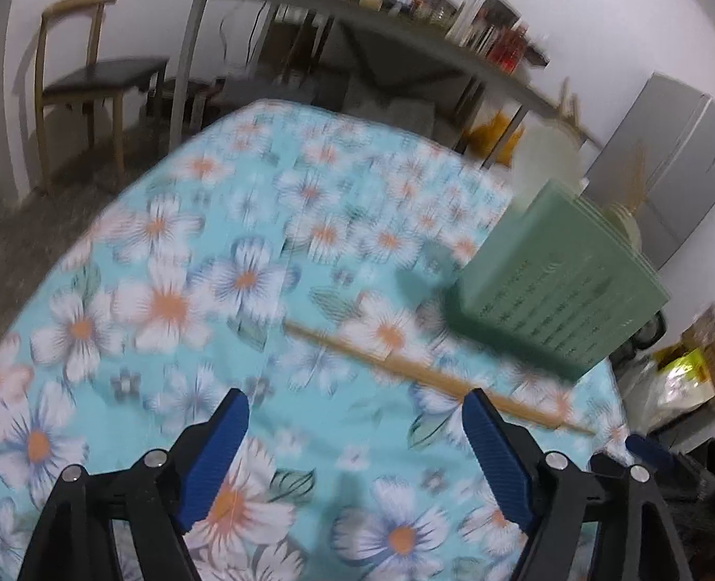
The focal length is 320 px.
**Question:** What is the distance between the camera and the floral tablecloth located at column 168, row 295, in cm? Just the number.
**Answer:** 17.2

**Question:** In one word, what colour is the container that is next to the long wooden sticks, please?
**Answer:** Green

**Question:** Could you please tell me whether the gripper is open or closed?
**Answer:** The gripper is open.

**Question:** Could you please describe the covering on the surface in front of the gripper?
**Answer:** It is a light blue cloth with a pattern of large flowers.

